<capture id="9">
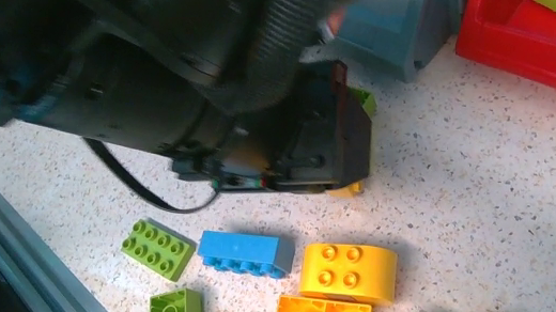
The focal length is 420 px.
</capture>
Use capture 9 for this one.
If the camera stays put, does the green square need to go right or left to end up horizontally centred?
right
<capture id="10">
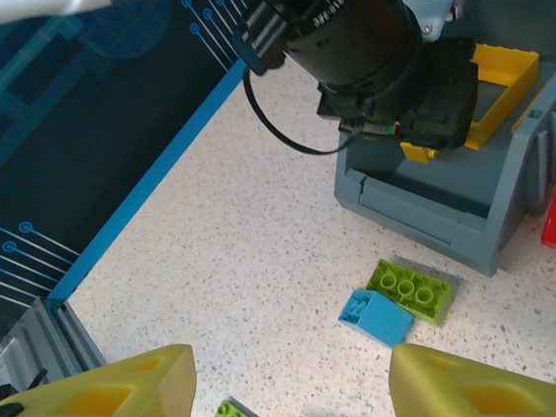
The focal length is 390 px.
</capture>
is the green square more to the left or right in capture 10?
right
